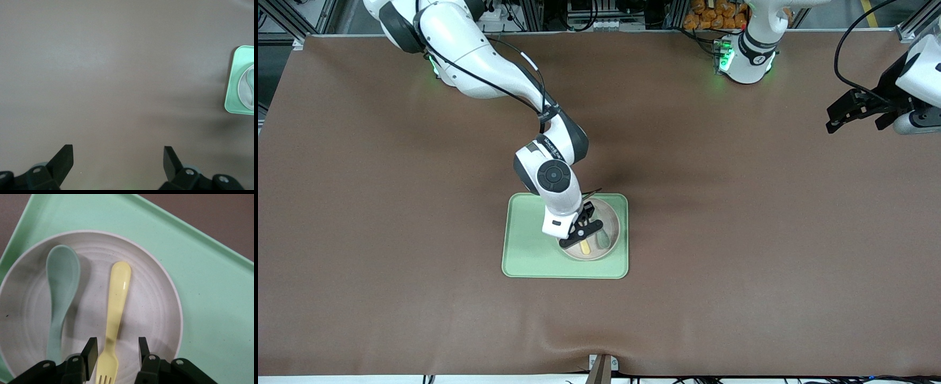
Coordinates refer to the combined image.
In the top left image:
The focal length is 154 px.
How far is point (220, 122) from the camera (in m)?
0.63
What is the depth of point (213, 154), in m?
0.65
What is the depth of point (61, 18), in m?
0.59
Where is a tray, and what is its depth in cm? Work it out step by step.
Location: (234, 86)
Opposite edges: (239, 46), (239, 113)
Span in pixels = 113 - 46 = 67 px
Physical span ≈ 26.5 cm
Distance = focal length · physical span / span in pixels = 154 · 26.5 / 67 = 60.9 cm
